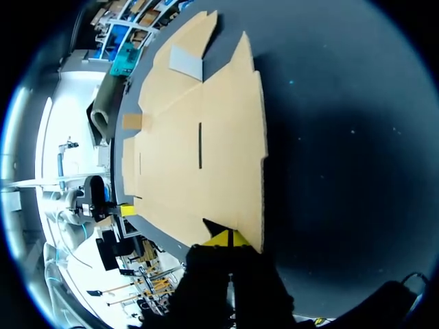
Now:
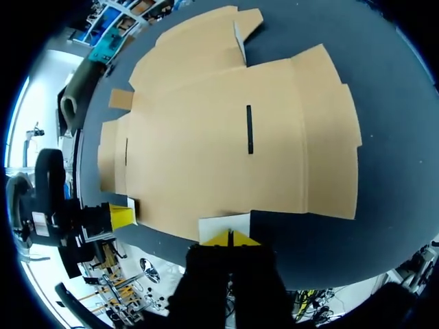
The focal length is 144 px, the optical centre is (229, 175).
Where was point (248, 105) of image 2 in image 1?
[200, 123]
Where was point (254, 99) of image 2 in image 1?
[204, 115]
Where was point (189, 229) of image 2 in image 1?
[173, 227]
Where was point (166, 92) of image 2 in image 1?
[157, 114]
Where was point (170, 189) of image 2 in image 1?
[162, 195]
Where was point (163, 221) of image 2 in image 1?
[160, 219]
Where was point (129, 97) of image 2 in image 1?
[139, 118]
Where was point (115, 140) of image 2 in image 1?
[133, 154]
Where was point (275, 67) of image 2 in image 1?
[222, 74]
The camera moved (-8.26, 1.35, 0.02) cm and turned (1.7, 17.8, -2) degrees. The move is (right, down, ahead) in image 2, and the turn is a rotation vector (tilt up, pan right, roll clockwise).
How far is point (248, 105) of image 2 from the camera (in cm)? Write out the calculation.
Match in image 1: (200, 123)
Lens distortion: too large to triangulate
Estimated depth ≈ 11.7 cm
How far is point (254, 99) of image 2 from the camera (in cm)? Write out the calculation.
Match in image 1: (204, 115)
Lens distortion: too large to triangulate
Estimated depth ≈ 11.5 cm
